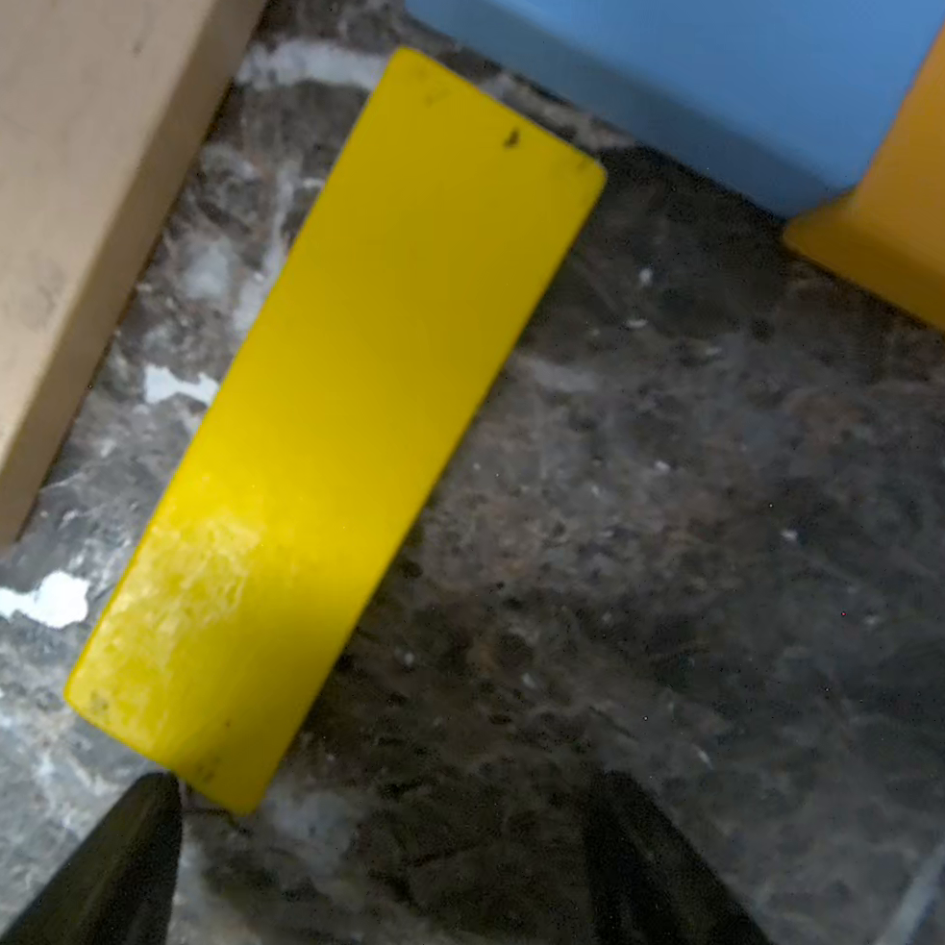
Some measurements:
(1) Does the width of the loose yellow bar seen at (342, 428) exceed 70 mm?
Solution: no
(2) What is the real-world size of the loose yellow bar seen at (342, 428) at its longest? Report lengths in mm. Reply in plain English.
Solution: Around 89 mm, longest side.
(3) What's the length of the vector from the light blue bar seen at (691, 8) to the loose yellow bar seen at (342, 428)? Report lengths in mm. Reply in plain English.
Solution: About 62 mm.
